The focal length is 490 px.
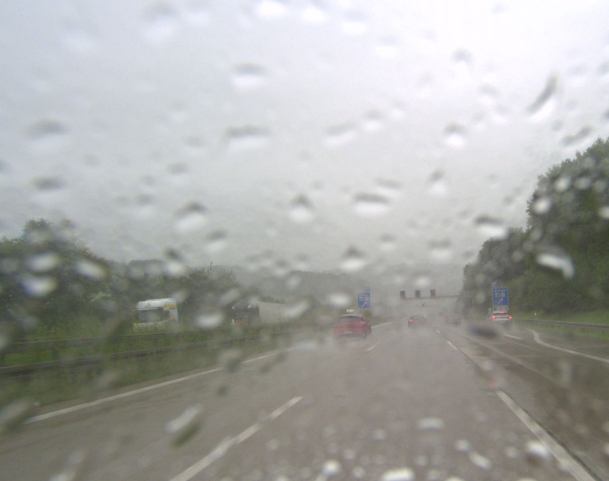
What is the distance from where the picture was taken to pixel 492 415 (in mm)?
6462

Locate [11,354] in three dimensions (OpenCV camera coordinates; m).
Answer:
(-5.53, 2.30, 10.97)

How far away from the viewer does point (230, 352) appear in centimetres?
1941

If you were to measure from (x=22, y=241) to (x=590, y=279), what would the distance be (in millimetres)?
50072

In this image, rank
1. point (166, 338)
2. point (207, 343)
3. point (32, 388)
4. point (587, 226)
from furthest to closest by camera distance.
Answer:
1. point (587, 226)
2. point (207, 343)
3. point (166, 338)
4. point (32, 388)

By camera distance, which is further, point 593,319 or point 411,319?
point 411,319

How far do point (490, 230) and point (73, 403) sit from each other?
233 feet

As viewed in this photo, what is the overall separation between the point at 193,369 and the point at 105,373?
150 inches

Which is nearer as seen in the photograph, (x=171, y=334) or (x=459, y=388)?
(x=459, y=388)

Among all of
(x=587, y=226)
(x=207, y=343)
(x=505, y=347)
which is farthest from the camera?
(x=505, y=347)

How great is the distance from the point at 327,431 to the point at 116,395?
6021 mm

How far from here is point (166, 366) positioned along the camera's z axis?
14397 millimetres

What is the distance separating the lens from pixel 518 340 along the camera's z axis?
6954 centimetres

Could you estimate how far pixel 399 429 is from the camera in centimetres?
599

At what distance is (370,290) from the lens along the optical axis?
76.8m

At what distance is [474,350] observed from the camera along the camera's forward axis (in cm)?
7176

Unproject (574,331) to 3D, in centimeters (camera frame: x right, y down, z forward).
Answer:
(1699, 548, 2787)

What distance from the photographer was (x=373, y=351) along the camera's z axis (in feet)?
248

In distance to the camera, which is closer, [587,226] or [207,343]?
[207,343]

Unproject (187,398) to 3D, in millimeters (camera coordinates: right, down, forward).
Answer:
(-2102, 2961, 9644)

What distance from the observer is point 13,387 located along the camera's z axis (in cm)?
995

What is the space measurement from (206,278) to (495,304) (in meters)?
44.0

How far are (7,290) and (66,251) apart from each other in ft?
34.2
